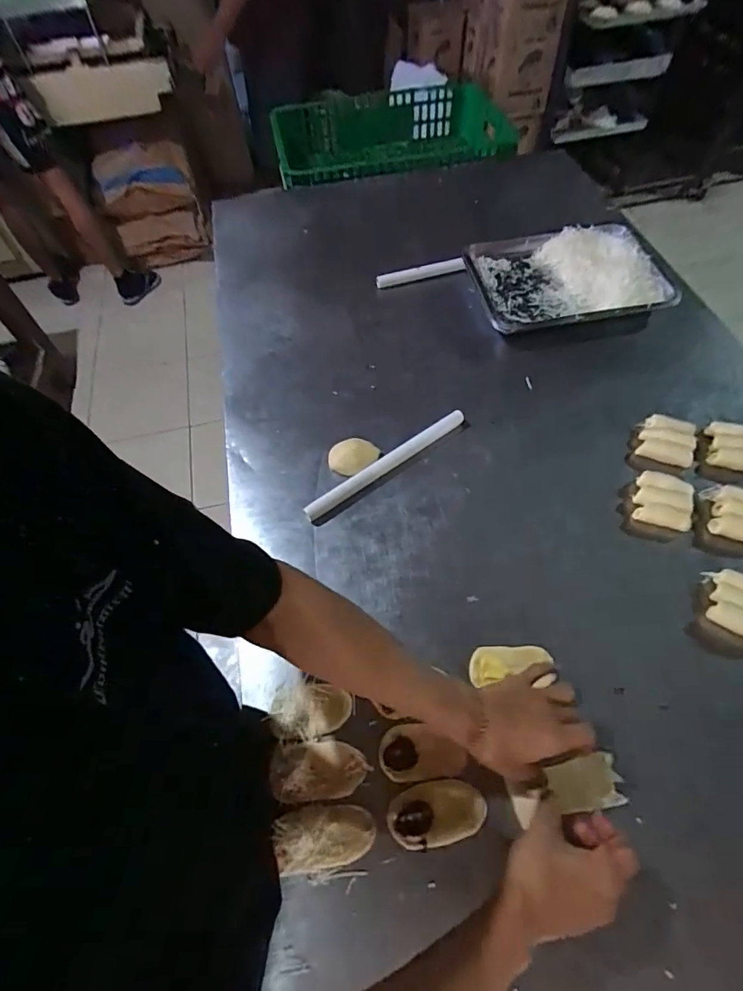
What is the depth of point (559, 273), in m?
0.879
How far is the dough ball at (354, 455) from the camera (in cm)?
71.8
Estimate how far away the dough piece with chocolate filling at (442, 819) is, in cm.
49.0
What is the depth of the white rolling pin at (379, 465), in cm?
71.4
